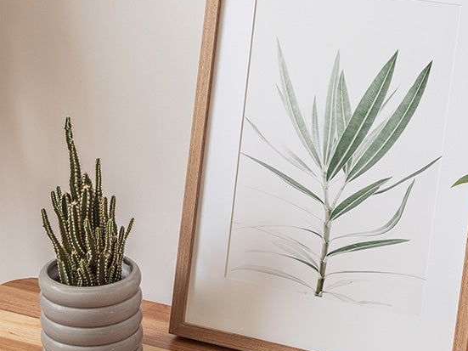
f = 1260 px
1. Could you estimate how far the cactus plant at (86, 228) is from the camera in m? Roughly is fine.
That's 1.2 m.
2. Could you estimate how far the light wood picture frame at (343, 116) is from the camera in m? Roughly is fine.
1.2 m.
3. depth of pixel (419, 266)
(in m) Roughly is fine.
Somewhere near 1.2 m.
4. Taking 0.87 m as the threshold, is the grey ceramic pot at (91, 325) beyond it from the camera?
Yes
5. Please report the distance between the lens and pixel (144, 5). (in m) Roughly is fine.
The camera is 1.3 m from pixel (144, 5).
